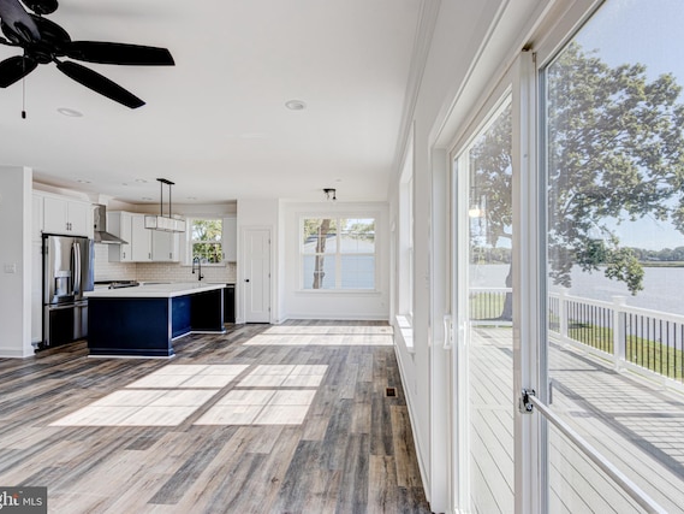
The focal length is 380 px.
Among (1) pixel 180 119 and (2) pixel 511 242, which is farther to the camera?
(1) pixel 180 119

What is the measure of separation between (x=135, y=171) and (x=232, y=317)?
12.0 ft

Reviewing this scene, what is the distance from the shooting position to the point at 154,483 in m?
2.27

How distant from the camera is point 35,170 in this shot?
18.2ft

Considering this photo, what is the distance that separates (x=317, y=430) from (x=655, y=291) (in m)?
2.78

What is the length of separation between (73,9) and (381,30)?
1629 millimetres

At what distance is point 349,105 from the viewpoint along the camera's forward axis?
323 cm

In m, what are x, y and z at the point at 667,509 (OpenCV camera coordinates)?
(0.50, 0.38, 0.58)

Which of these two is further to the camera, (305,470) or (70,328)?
(70,328)

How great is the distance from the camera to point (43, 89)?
295cm

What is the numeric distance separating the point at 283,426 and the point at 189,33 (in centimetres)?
278

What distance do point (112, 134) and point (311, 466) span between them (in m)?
3.73

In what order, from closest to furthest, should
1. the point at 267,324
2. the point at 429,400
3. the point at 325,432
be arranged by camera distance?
the point at 429,400, the point at 325,432, the point at 267,324

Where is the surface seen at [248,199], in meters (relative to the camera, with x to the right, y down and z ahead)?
(-1.95, -1.20, 8.05)

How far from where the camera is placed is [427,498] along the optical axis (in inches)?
81.9

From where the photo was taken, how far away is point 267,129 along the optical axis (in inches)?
150

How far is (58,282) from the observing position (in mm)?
5867

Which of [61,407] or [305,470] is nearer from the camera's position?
[305,470]

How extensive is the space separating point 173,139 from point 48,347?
401 cm

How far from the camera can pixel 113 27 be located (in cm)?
218

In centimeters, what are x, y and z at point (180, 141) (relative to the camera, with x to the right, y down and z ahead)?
(-175, -126, 422)

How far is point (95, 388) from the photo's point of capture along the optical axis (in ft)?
13.1

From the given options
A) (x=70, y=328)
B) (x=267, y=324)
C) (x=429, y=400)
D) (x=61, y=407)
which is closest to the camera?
(x=429, y=400)
